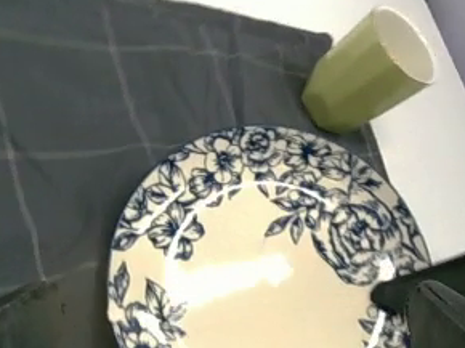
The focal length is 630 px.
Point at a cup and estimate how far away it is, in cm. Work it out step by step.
Pixel: (377, 66)
Edge pixels: (315, 120), (417, 32)
Apparent size = √((417 − 315)² + (120 − 32)²) = 135 px
True size ≈ 12.3 cm
Distance = focal length × true size / apparent size = 630 × 12.3 / 135 = 57.4 cm
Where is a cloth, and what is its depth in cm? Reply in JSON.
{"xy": [21, 93], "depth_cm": 40.6}
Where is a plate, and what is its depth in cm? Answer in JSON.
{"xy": [257, 241], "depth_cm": 45.0}
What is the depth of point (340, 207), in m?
0.477
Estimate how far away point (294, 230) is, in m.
0.464
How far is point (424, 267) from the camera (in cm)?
46.1
